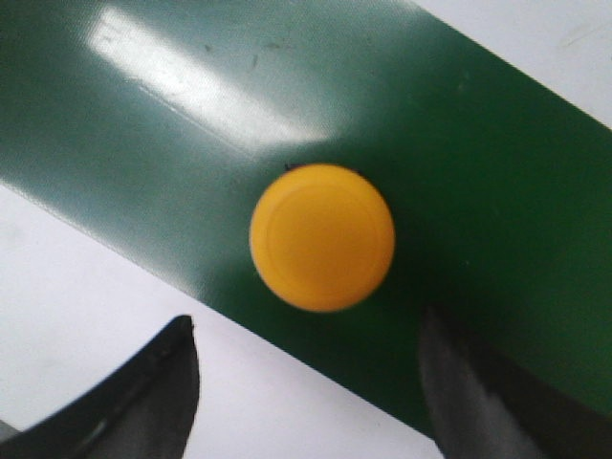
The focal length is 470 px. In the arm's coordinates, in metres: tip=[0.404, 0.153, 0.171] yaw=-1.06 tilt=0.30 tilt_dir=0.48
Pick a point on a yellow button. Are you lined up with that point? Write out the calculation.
Yellow button: pixel (321, 238)
Where the gripper would land: (313, 323)
Gap right in the image ≈ 0.003 m
Gap up in the image ≈ 0.026 m
Image right, in the arm's axes = (cos(yaw), sin(yaw)) = (cos(-1.06), sin(-1.06)) = (0.489, -0.872)
Image up, in the arm's axes = (-sin(yaw), cos(yaw)) = (0.872, 0.489)
Move = gap right * image right + gap up * image up = 0.003 * (0.489, -0.872) + 0.026 * (0.872, 0.489) = (0.024, 0.010) m
New position = tip + move = (0.404, 0.153) + (0.024, 0.010) = (0.428, 0.163) m
Distance to move = sqrt(0.024^2 + 0.010^2) = 0.026 m
Lined up (within 0.02 m)? 0.026 >= 0.02, so no
